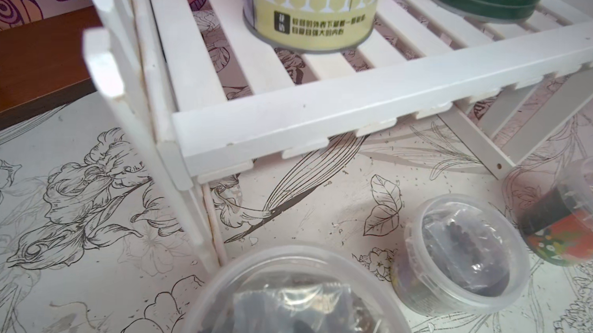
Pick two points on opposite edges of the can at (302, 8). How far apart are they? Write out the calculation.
Actual size ~ 6.6 cm
Edge pixels: (243, 8), (375, 8)
Apparent size = 375 - 243 = 132 px
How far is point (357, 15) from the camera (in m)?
0.125
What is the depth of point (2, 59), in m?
0.294
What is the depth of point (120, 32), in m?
0.081
